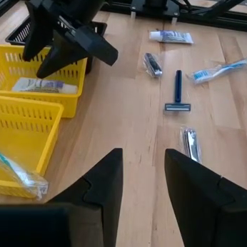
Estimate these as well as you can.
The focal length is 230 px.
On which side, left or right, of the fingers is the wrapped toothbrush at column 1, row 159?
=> Left, judging by the image.
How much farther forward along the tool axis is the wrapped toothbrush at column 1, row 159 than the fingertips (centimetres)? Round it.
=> I'd say 11 cm.
